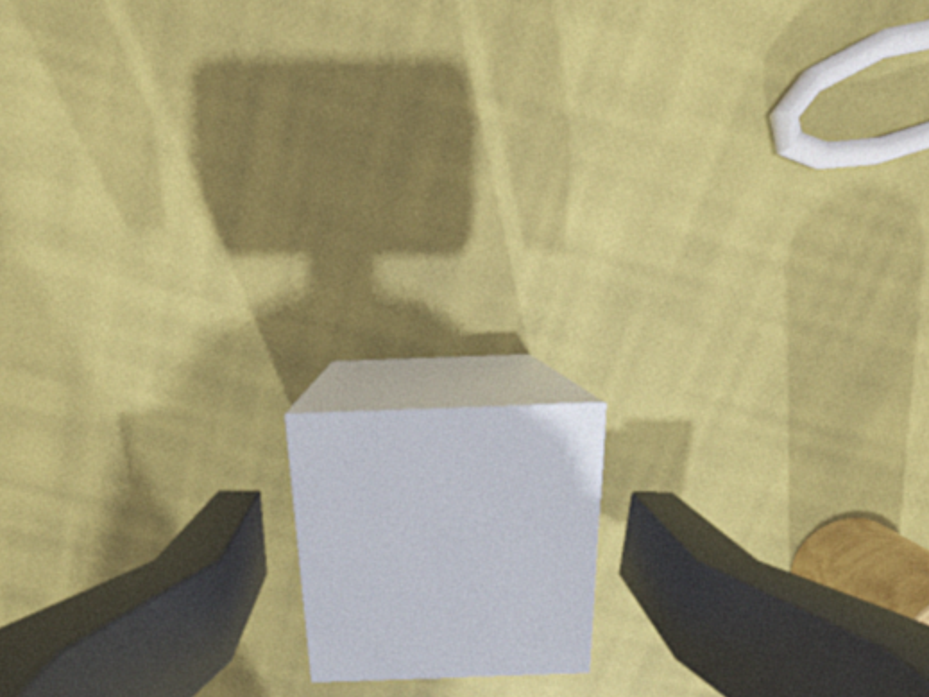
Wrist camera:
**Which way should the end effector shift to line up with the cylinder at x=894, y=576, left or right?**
Right

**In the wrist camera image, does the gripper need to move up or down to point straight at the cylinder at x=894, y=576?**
Down

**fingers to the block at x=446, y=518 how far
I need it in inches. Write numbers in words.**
One inch

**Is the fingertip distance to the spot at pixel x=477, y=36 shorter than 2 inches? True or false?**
False

